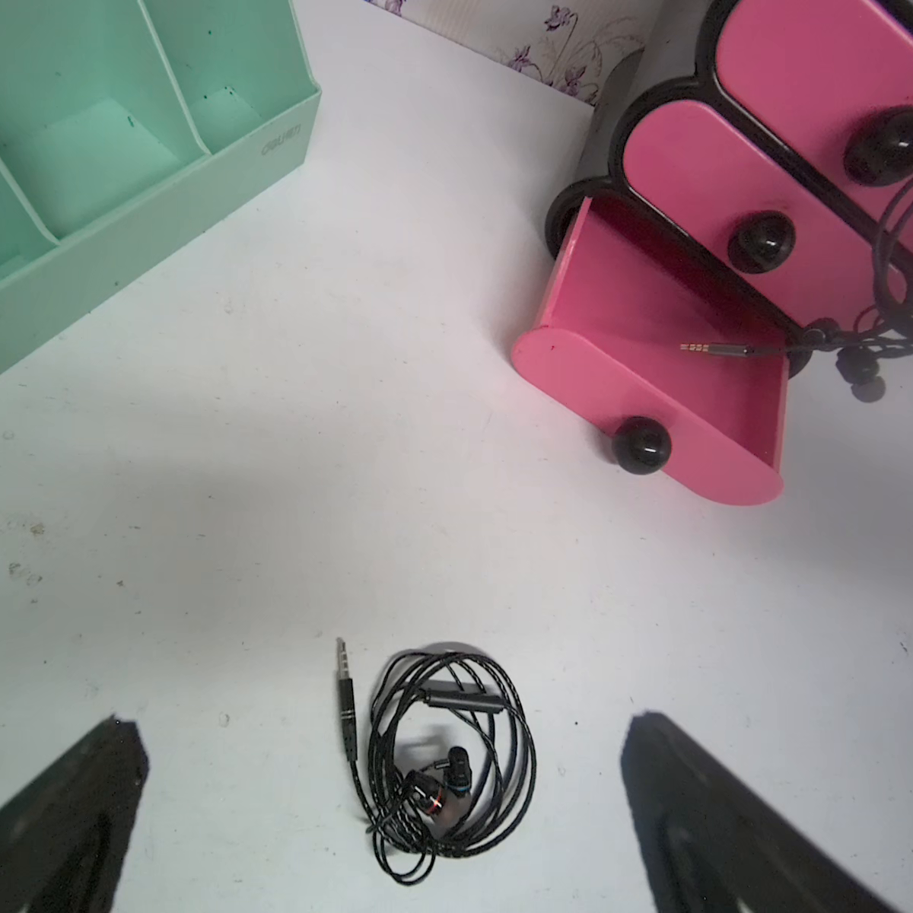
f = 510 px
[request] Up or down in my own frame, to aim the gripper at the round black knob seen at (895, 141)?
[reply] up
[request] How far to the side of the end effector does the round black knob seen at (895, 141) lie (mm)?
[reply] right 218 mm
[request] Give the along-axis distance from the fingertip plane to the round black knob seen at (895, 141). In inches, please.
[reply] 7.5 in
